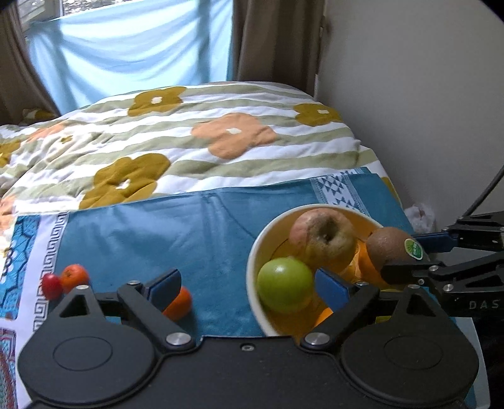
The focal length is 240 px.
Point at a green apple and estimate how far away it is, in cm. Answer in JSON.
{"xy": [284, 284], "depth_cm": 20.2}
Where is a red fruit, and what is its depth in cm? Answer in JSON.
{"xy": [51, 284], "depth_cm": 20.3}
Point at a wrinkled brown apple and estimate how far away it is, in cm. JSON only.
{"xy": [323, 238], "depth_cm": 22.1}
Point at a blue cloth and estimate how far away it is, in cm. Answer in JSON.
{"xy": [91, 56], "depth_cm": 92.9}
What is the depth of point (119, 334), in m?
0.06
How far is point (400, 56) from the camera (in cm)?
61.0
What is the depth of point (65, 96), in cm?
103.7
